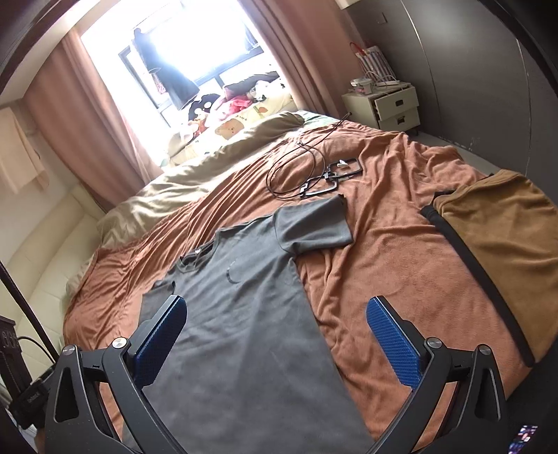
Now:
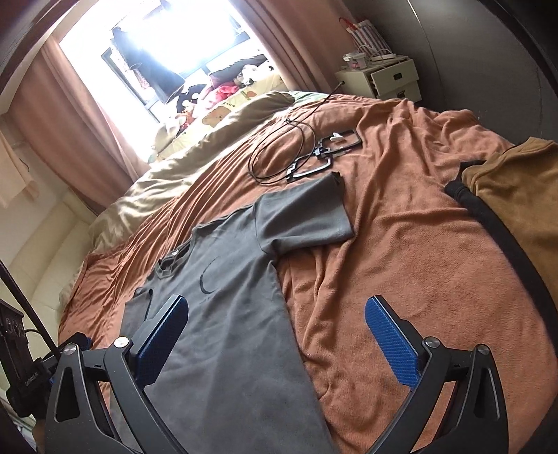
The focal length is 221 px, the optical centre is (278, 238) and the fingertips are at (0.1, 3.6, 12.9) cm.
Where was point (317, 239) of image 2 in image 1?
[326, 243]
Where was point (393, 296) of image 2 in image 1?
[378, 282]
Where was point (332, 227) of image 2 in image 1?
[337, 235]
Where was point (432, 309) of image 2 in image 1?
[405, 289]
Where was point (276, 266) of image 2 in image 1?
[295, 262]
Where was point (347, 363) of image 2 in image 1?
[348, 324]
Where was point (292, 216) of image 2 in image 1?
[306, 226]
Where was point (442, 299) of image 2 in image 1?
[412, 284]
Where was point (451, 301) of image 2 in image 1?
[418, 285]
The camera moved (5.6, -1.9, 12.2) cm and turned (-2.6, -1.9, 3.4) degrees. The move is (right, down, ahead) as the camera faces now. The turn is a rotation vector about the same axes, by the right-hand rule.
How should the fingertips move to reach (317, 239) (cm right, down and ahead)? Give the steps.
In image 1: (326, 243)
Lens distortion: small
With the camera's turn undone = (326, 243) rotated by (2.6, 1.9, -3.4) degrees = (334, 230)
Parallax in x = 334 − 317 = 17 px
Pixels from centre = 334 − 278 = 56 px
Depth = (focal length × move right − pixels from centre × move ahead) / parallax = (221 × 5.6 − 56 × 12.2) / 17 = (1237.6 − 683.2) / 17 = 554.4 / 17 = 32.6 cm
Right of the camera ≈ 6.0 cm
Down from the camera ≈ 0.1 cm
From the fingertips = (right, down, depth) − fingertips = (6.0, 0.1, 32.6) − (0.1, 3.6, 12.9) = (5.9, -3.5, 19.7) cm
If I closed now, would that point be between the fingertips? no
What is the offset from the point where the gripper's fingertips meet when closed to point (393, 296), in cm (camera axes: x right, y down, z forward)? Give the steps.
In image 1: (378, 282)
Lens distortion: too large to triangulate
Depth by eye ≈ 23.2 cm
Right of the camera ≈ 13.8 cm
Down from the camera ≈ 6.9 cm
From the fingertips = (right, down, depth) − fingertips = (13.8, 6.9, 23.2) − (0.1, 3.6, 12.9) = (13.7, 3.3, 10.3) cm
If I closed now, would that point be between the fingertips? no
